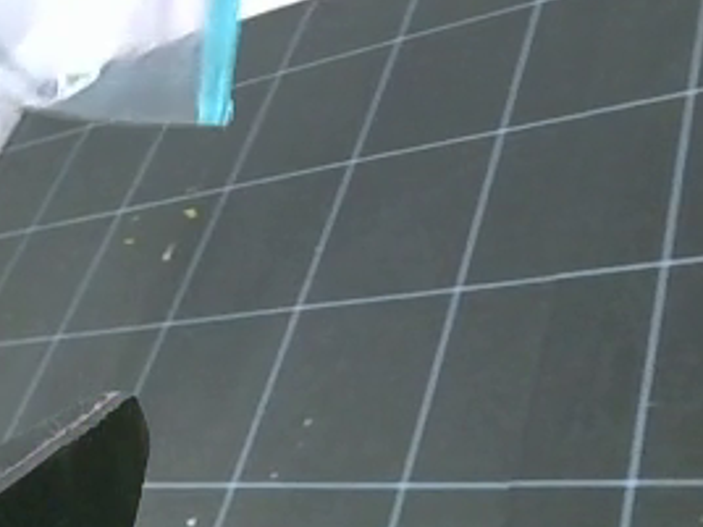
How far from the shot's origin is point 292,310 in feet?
1.889

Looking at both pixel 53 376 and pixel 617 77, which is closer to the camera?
pixel 617 77

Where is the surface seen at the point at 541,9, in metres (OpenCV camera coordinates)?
(0.115, -0.153, 0.616)

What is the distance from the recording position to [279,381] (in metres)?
0.545

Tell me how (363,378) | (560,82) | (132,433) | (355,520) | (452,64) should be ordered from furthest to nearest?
(452,64) > (560,82) > (363,378) > (355,520) > (132,433)

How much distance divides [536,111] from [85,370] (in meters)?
0.320

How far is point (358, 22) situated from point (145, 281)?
0.233 m

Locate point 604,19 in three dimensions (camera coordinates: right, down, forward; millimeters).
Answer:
(144, -138, 578)

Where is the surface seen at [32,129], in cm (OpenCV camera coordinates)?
(-27.5, -11.6, 92.9)

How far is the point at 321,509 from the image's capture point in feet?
1.559

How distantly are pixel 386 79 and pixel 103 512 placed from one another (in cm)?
55.2

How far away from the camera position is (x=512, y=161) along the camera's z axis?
54.8 cm

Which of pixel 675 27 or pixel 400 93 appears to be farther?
pixel 400 93

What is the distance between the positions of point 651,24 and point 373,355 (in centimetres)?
23.5

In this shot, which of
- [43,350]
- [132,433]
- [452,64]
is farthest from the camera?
[43,350]

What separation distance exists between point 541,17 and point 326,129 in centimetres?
15.3

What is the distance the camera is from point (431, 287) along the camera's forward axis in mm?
524

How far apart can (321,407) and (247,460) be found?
47mm

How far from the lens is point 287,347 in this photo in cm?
56.0

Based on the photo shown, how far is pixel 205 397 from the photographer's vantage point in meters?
0.572

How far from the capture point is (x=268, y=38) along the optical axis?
31.00 inches

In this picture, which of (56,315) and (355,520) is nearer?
(355,520)

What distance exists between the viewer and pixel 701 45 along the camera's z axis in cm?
52.0
